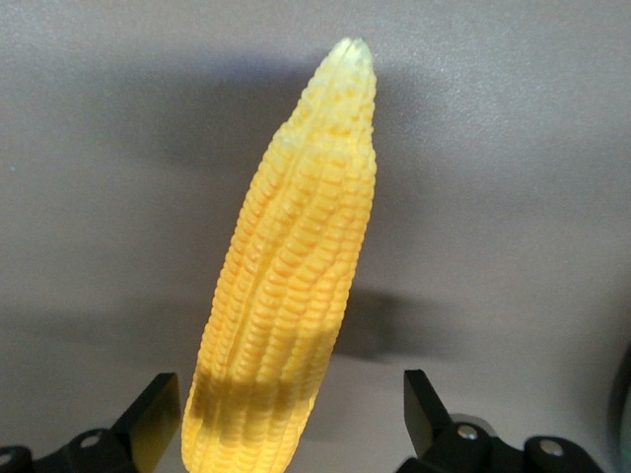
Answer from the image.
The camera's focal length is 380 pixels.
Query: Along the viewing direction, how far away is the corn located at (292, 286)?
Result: 11.6 cm
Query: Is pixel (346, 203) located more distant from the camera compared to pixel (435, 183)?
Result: no
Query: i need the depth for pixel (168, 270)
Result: 16.5 cm
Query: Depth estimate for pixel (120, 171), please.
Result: 15.1 cm
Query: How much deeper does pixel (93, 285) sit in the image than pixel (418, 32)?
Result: 4.3 cm
